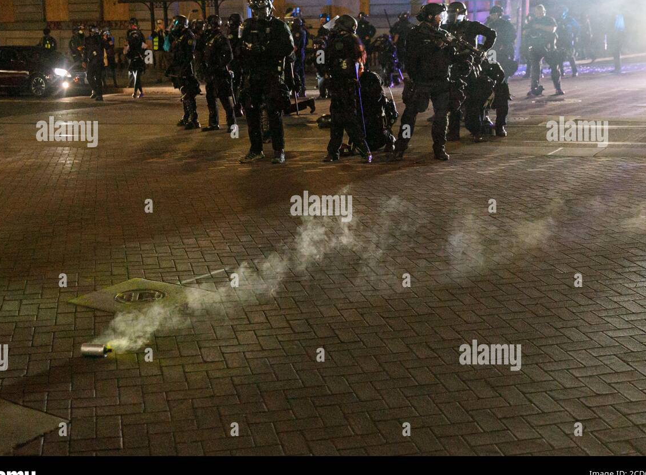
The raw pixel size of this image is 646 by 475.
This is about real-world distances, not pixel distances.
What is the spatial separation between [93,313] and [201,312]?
2.52 feet

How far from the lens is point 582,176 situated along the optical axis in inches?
421

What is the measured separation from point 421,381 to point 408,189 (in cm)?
545

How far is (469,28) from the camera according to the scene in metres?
13.0

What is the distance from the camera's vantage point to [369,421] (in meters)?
4.50

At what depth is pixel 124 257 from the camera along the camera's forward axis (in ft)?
25.1

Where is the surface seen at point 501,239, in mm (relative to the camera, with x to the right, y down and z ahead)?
(1595, 20, 7976)

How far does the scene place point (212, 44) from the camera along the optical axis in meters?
15.1

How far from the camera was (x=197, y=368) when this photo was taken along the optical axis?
206 inches

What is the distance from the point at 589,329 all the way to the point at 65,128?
1341 cm

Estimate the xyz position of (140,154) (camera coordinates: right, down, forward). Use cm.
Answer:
(-274, -124, 1340)

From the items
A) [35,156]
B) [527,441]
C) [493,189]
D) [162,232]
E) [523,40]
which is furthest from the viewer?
[523,40]

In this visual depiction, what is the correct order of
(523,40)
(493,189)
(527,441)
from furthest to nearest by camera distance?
(523,40), (493,189), (527,441)

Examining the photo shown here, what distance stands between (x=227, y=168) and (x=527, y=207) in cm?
440

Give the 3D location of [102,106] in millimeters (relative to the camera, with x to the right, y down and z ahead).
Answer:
(-5256, -3116, 21319)

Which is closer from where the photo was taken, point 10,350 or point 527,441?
point 527,441

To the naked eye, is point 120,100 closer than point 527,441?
No

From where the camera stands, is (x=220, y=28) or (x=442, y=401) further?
(x=220, y=28)

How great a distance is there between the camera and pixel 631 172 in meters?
10.9

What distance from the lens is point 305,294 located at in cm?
656

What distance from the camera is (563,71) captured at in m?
23.1

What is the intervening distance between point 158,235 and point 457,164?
4862 millimetres

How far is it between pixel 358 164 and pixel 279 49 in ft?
6.08
